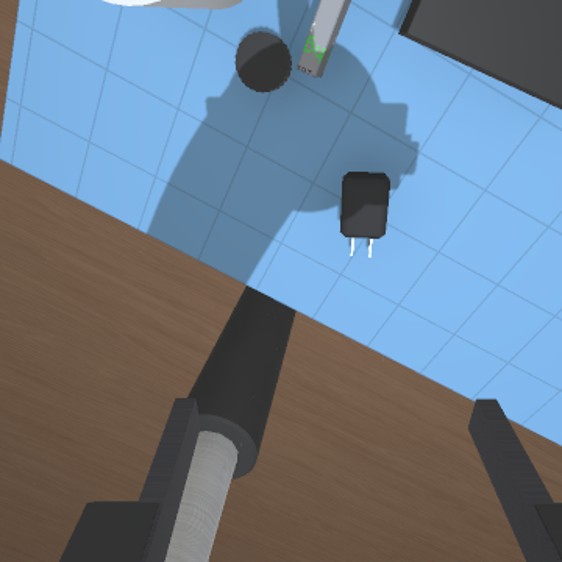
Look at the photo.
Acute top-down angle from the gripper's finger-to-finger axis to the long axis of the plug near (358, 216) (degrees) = 90 deg
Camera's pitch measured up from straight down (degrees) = 28 deg
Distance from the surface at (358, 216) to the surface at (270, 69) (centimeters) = 10.4 cm
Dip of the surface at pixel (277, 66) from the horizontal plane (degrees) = 1 deg
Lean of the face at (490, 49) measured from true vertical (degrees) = 79 deg
